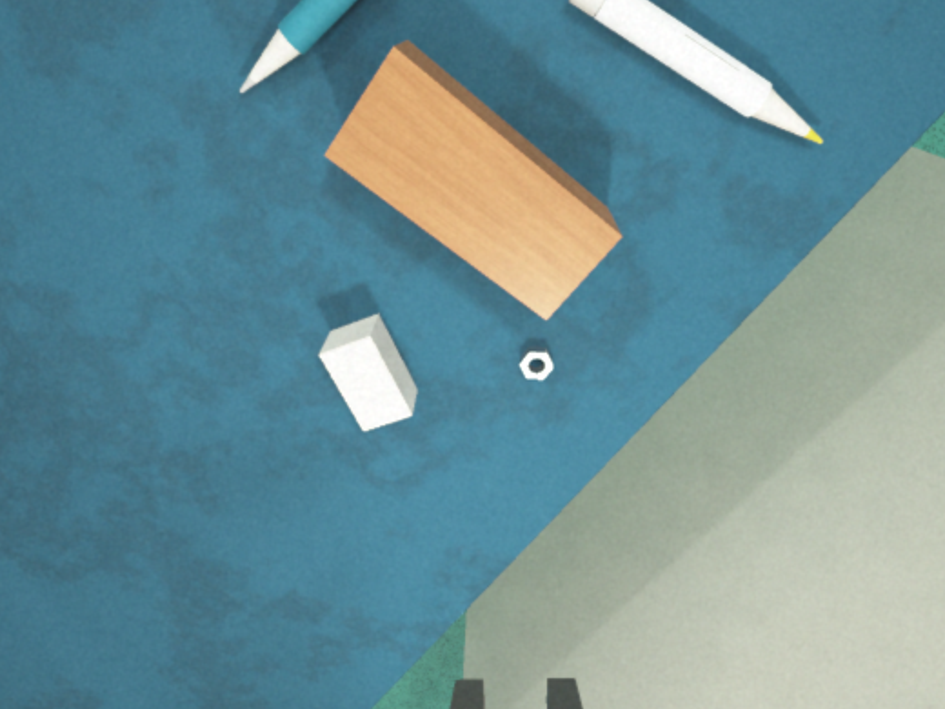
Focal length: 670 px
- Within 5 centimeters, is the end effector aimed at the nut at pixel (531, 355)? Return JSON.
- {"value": false}
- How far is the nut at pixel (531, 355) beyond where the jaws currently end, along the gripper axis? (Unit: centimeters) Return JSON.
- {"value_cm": 26}
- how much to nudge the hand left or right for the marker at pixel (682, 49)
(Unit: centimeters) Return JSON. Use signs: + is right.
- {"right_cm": 8}
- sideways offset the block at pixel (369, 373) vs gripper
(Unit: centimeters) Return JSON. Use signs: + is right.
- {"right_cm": -7}
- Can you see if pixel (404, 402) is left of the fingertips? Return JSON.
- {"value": true}
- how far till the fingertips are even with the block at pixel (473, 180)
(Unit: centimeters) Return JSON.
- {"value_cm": 23}
